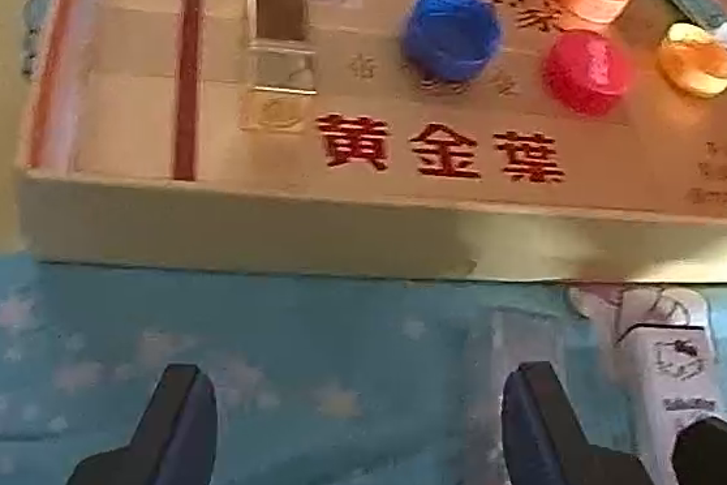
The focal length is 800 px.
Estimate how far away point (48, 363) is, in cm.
16.2
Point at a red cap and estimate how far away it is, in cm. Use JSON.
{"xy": [585, 69], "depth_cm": 25.5}
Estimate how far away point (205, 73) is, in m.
0.225
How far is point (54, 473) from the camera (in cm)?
14.7
